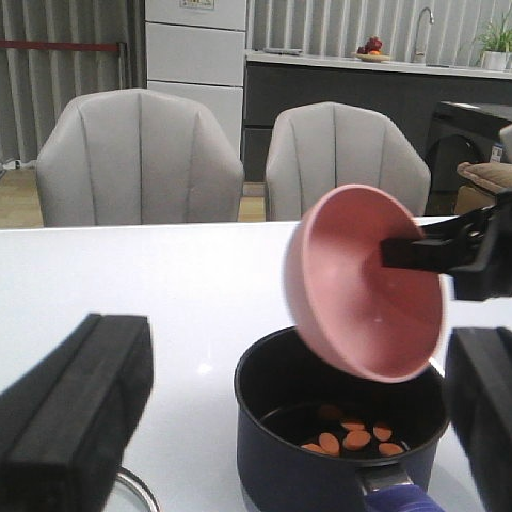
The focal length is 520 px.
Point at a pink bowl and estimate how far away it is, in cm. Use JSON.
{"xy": [369, 317], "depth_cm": 39.2}
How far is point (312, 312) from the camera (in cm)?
30.5
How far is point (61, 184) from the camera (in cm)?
118.3
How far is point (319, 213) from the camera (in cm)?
35.8
